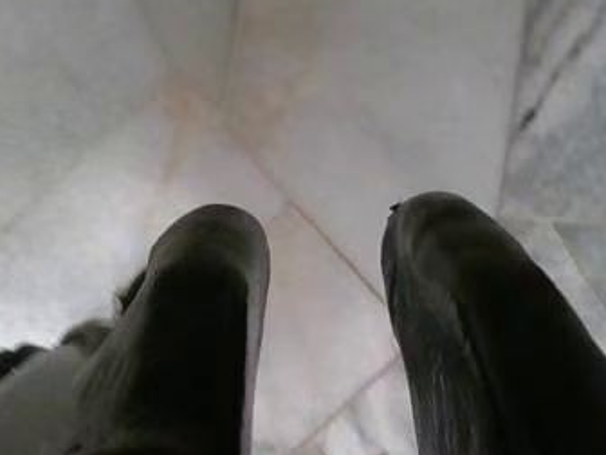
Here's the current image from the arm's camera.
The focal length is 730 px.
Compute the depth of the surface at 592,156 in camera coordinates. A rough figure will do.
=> 0.69 metres
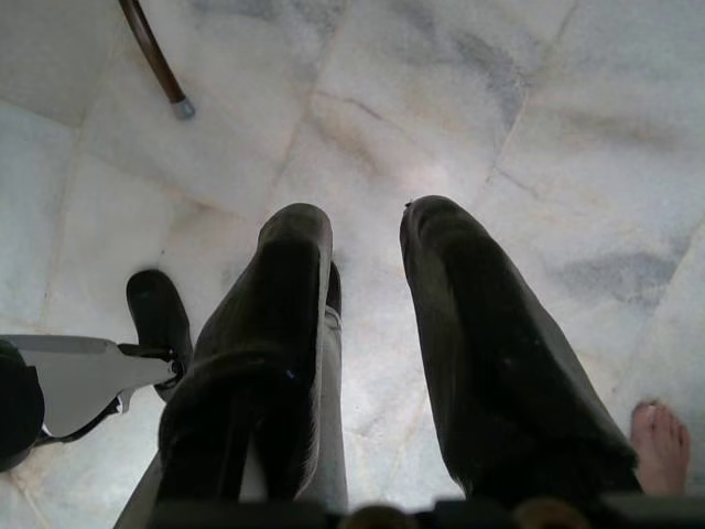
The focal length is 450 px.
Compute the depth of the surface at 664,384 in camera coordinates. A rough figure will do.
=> 0.69 metres
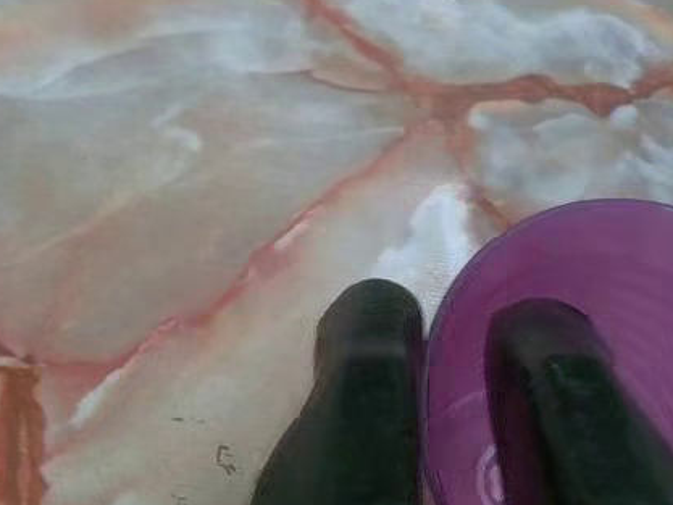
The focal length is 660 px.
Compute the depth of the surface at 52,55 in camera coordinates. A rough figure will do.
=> 0.22 metres
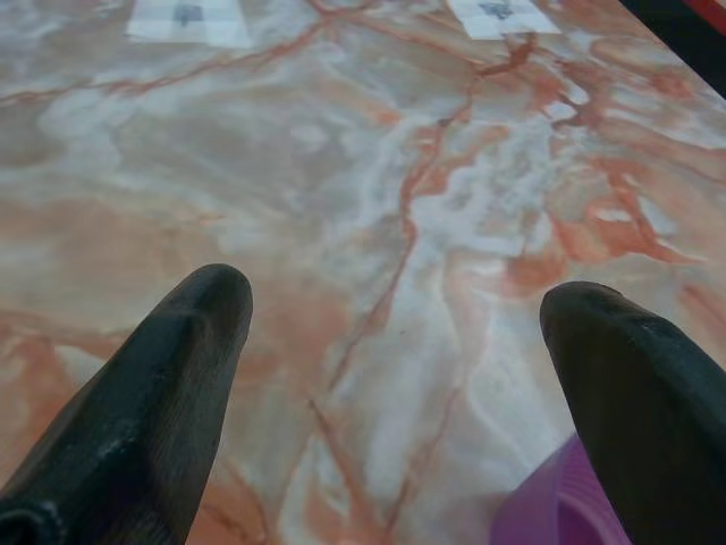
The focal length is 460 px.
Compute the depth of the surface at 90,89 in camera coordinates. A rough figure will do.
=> 0.33 metres
